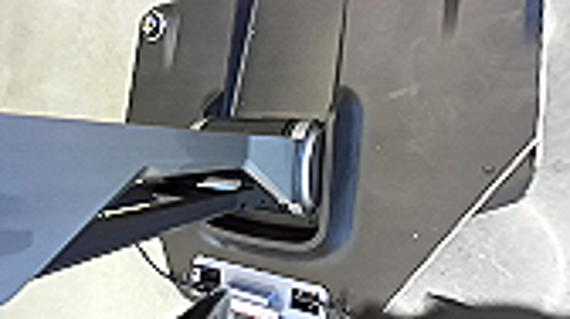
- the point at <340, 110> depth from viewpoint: 15 in.
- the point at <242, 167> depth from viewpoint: 11 in.
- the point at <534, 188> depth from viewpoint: 22 in.
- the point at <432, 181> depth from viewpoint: 14 in.
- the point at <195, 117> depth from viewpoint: 21 in.
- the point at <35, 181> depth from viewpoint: 5 in.
